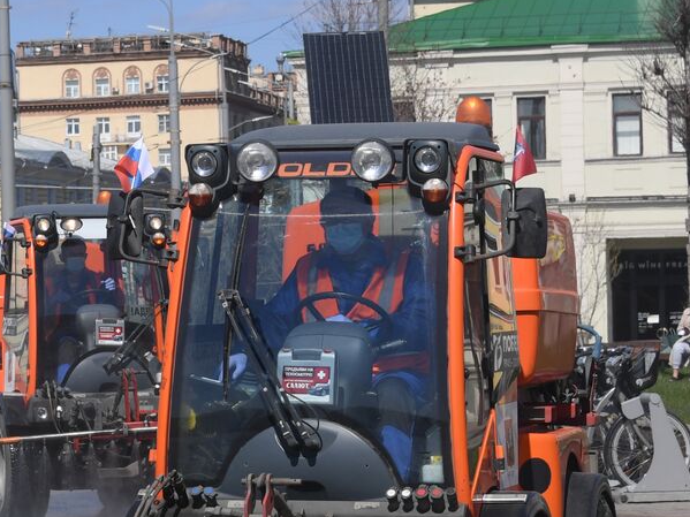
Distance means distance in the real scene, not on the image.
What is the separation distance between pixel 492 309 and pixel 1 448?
9361 mm

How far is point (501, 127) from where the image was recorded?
57.0 metres

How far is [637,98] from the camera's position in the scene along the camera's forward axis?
55086mm

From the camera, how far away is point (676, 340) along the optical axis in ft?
94.1

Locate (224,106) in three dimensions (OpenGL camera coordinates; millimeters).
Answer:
(-2781, 3497, -45338)

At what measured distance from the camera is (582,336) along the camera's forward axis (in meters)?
14.7

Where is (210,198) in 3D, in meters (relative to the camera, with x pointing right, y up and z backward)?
(-0.52, 0.23, -7.54)

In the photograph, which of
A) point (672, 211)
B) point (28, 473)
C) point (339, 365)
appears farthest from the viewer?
point (672, 211)

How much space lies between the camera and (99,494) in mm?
18415

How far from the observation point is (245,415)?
7.34 metres

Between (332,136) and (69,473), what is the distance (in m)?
9.24

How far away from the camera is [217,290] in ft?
24.6

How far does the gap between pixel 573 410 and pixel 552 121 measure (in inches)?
1892

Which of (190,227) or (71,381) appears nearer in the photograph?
(190,227)

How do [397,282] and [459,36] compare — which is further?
[459,36]

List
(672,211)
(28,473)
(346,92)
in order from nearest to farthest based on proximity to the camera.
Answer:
(346,92) < (28,473) < (672,211)

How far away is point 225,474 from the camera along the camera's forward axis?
7329mm

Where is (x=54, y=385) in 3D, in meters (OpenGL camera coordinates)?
(-2.52, -1.10, -16.92)

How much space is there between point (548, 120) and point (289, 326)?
5048 cm

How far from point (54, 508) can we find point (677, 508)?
5727 mm

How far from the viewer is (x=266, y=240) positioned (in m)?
7.52

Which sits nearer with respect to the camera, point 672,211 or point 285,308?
point 285,308

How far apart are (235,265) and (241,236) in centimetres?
12
